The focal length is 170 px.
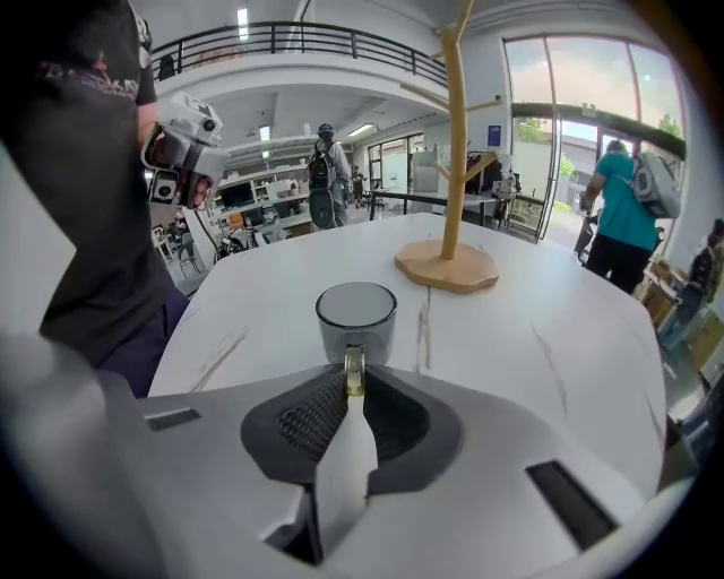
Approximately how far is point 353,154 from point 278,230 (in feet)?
14.46

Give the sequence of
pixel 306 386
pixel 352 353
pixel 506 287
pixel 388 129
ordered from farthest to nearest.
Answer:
pixel 388 129 → pixel 506 287 → pixel 352 353 → pixel 306 386

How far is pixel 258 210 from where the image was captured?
2.72 metres

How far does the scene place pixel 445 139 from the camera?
10.382 feet

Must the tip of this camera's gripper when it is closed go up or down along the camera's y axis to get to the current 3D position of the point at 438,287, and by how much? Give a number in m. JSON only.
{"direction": "up", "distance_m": 0.048}

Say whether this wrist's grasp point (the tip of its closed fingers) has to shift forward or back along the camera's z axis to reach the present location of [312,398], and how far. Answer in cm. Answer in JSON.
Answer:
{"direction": "back", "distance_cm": 3.3}

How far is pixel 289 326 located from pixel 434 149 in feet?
16.45

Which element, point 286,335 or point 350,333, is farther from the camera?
point 286,335

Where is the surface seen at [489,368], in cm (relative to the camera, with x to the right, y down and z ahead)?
(10.7, 6.9, 11.1)

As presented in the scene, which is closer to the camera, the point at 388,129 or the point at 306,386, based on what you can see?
the point at 306,386

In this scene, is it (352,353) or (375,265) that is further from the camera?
(375,265)

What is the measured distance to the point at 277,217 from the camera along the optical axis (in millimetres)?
2877

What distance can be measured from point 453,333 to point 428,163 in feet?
15.80

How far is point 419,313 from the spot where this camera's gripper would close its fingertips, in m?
0.10

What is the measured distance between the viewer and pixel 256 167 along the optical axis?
3394 mm

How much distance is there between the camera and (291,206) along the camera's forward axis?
2.83 meters

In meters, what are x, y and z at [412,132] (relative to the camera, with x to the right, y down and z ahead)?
(1.531, -4.289, 3.807)

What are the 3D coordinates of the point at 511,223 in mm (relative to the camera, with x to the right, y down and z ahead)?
(3310, -1303, 2846)

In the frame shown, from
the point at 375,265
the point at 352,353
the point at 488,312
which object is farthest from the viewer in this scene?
the point at 375,265

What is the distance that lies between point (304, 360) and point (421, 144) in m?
5.68

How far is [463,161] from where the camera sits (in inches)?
6.53

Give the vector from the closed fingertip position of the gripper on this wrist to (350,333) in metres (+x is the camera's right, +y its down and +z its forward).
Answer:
(0.002, -0.021, 0.001)

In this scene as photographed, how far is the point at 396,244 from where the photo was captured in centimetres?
34.4

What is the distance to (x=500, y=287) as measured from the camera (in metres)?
0.19

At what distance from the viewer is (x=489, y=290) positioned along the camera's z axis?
192mm

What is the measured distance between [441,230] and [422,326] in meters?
0.35

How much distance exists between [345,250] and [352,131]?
17.657 ft
